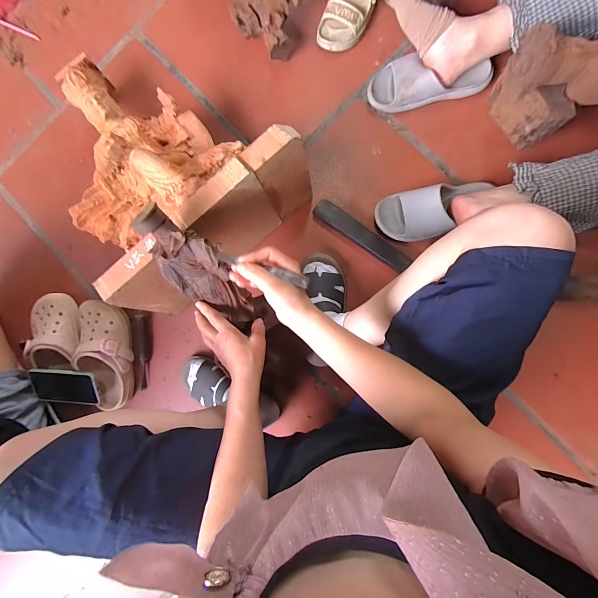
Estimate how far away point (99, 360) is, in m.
0.650
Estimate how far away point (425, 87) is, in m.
0.630
